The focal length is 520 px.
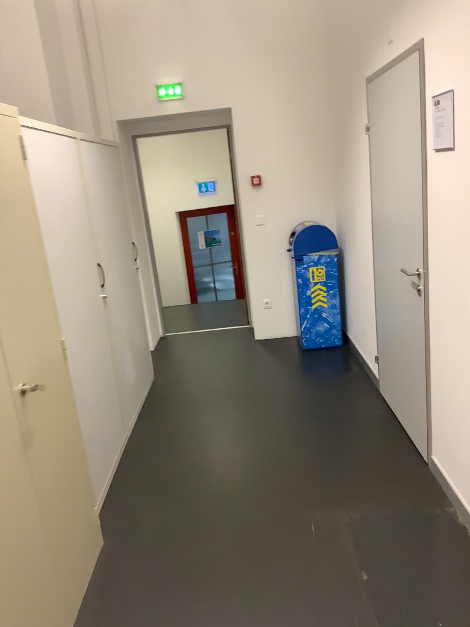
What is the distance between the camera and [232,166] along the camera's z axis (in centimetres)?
464

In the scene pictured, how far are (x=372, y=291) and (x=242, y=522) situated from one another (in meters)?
1.66

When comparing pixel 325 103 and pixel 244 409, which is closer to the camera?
pixel 244 409

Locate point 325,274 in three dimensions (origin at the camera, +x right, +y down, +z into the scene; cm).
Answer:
(77, -27, 439)

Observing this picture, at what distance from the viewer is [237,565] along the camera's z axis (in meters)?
2.15

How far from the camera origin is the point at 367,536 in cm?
223

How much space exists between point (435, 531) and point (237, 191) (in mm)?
3284

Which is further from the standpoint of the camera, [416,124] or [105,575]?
[416,124]

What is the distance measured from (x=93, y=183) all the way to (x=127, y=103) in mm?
1606

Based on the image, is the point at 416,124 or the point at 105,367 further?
the point at 105,367

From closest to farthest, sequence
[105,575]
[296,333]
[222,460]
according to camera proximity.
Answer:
[105,575] < [222,460] < [296,333]

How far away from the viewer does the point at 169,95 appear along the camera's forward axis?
14.6 ft

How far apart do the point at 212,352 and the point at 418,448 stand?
2.35 m

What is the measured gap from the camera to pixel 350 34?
3.47 meters

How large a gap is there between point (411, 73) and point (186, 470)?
2267 millimetres

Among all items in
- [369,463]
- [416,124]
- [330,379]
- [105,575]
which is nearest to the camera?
[105,575]

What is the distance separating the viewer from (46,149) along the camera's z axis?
2367 millimetres

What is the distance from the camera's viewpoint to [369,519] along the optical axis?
234 centimetres

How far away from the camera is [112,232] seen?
3.74 m

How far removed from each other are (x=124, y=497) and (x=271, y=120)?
10.9ft

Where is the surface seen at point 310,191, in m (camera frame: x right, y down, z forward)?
(0.69, -1.04, 4.69)

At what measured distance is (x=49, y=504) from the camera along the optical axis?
1845 mm

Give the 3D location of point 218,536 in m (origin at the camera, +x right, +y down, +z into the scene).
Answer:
(-0.07, 1.03, 2.33)
